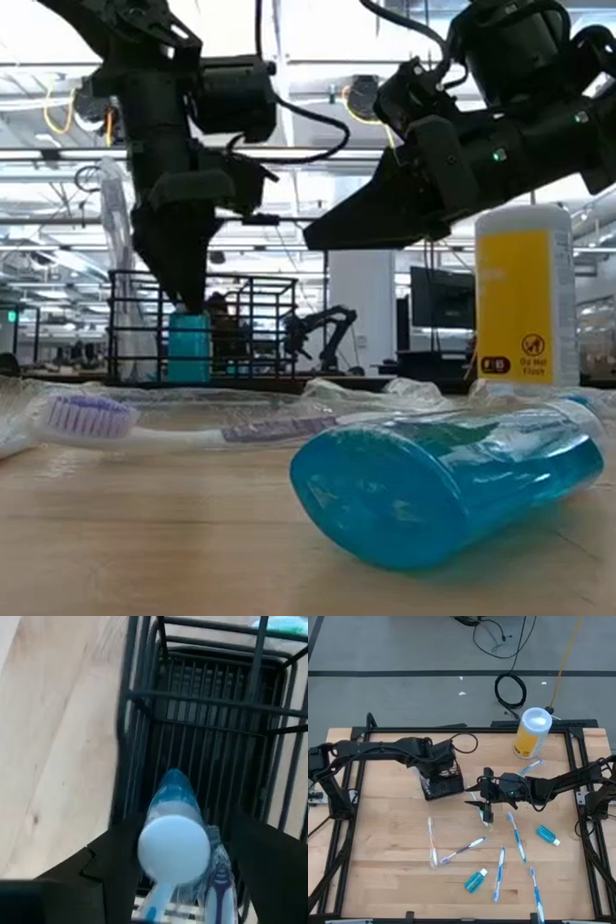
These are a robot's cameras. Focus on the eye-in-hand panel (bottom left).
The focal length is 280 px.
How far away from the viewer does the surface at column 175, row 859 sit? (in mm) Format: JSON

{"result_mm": 81}

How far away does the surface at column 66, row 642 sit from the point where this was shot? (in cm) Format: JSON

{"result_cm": 17.5}

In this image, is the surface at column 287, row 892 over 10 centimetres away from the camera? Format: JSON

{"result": false}

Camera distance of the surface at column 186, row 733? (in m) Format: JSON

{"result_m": 0.172}

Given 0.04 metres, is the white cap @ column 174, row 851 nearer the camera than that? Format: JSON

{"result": false}

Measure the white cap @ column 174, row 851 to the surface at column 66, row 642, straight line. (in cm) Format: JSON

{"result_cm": 15.2}

